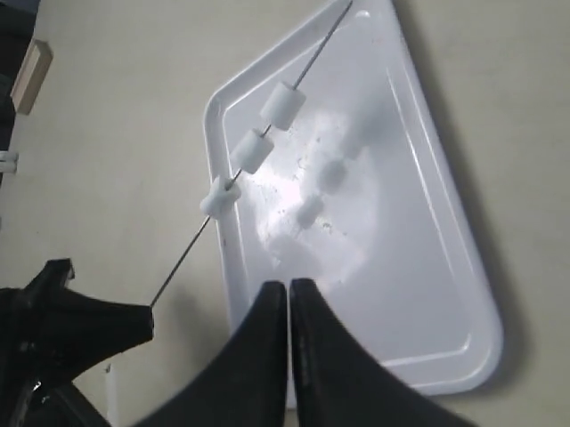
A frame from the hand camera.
What's the spatial distance between pixel (567, 133) and the tray located at (427, 267)? Measure in centimeters. Reply in plain English.
The tray located at (427, 267) lies at a distance from pixel (567, 133) of about 9.7 cm.

Tell me which of pixel (535, 345) and pixel (176, 276) is more distant from the lens. Reply in plain English.
Comparing how far pixel (535, 345) and pixel (176, 276) are from the camera, the farther is pixel (176, 276).

distance camera the tray located at (427, 267)
Measure in centimeters. Reply in plain English.
The distance between the camera and the tray located at (427, 267) comes out to 25.1 cm.

I'd like to know which is nearer the camera: pixel (415, 366) or pixel (567, 133). Reply in plain English.
Between pixel (567, 133) and pixel (415, 366), the nearer to the camera turns out to be pixel (567, 133).

I'd like the distance from the camera to pixel (492, 238). Measure in centimeters. Reply in plain English.
Pixel (492, 238) sits 23.2 cm from the camera.

Checking: how far is pixel (72, 359) from my camera right now? Measure in centimeters. Reply in plain English.
Pixel (72, 359) lies at roughly 28.9 cm from the camera.

For the log: distance between pixel (415, 366) and pixel (72, 359)? Measure in centimeters. Reply in plain English.
A straight line from pixel (415, 366) to pixel (72, 359) would be 21.6 cm long.

How far off is pixel (485, 308) from whoever took this picture? Measure in centimeters. Reply in plain English.
In this image, the depth of pixel (485, 308) is roughly 22.5 cm.

